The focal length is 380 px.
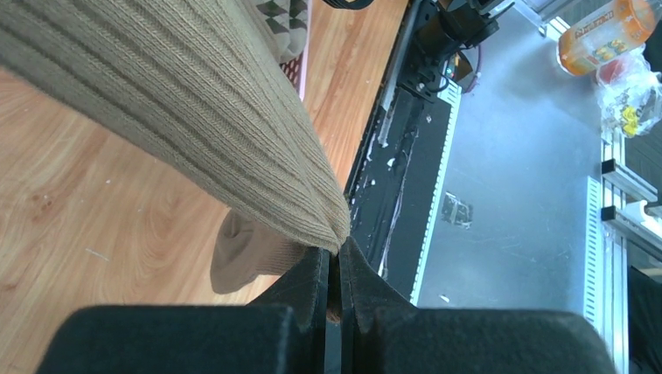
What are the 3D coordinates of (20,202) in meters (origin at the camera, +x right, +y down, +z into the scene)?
(-0.275, 0.014, 0.337)

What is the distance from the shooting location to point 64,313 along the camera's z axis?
12.95 inches

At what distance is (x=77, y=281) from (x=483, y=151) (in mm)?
570

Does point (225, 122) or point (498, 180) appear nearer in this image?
point (225, 122)

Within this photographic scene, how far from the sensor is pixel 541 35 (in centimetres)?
79.8

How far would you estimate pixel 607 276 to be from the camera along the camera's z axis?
67.7 cm

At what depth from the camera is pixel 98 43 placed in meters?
0.079

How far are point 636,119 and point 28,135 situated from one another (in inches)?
41.52

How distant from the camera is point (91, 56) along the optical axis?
0.079 m

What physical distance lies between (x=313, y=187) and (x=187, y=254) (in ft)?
1.006

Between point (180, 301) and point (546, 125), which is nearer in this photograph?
point (180, 301)

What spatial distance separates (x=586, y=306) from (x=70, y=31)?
776mm

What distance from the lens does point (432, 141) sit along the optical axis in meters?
0.570

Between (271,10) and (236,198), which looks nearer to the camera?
(236,198)

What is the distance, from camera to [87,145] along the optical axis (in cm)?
37.3

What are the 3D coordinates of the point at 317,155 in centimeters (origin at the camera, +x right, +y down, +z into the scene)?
(-0.4, -1.0, 12.3)

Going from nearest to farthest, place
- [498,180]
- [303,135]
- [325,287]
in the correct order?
1. [325,287]
2. [303,135]
3. [498,180]

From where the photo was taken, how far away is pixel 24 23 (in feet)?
0.240

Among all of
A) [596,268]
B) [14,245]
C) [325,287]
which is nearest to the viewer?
[325,287]

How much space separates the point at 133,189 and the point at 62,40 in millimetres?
337

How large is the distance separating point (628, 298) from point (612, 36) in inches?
19.71

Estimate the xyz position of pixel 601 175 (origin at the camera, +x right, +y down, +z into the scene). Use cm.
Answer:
(55.6, -2.4, 75.6)

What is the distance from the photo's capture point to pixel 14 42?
2.91 inches
